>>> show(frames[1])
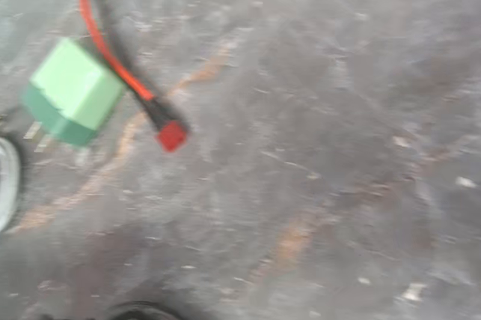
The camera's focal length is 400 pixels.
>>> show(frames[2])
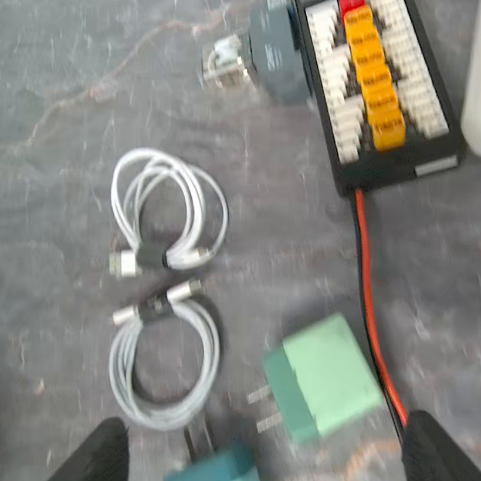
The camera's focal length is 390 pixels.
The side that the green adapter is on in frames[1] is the left.
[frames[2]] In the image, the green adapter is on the right.
